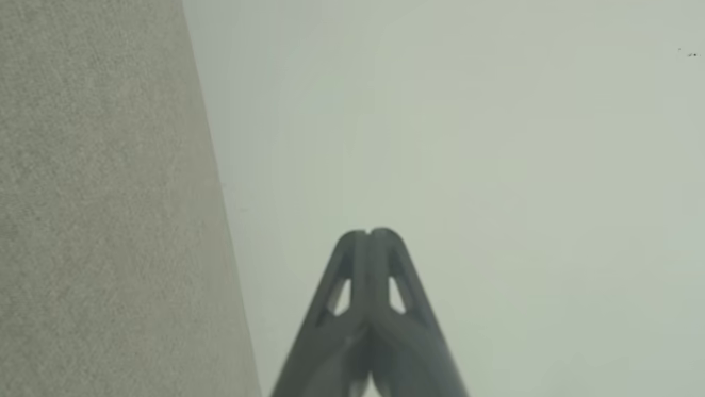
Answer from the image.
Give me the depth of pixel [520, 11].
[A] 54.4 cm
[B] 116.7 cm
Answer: A
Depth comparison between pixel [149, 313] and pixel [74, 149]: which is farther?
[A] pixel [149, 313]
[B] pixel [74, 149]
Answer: A
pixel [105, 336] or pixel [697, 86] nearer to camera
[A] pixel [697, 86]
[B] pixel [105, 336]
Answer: B
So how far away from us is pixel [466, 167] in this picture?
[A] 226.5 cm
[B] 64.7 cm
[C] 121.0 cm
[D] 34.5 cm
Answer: B
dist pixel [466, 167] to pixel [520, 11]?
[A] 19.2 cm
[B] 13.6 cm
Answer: A
